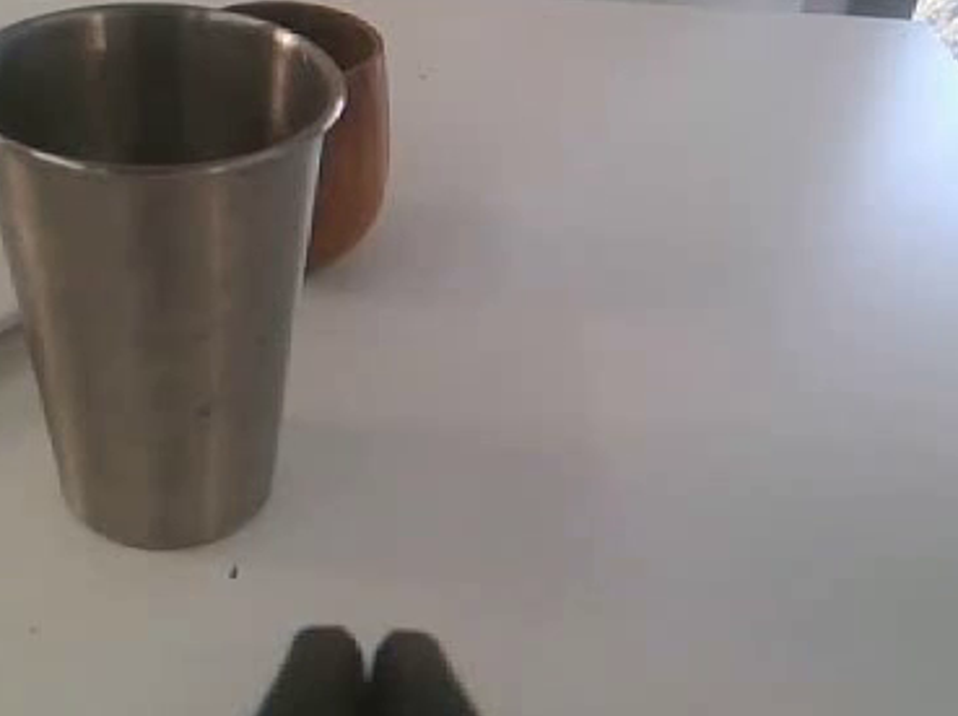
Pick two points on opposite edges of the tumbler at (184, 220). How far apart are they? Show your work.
True size ~ 13.5 cm
Edges: (122, 5), (264, 499)
Size in the image = sqrt((264 - 122)**2 + (499 - 5)**2) = 514 px
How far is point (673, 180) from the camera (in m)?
0.543
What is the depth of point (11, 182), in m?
0.271
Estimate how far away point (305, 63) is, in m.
0.315
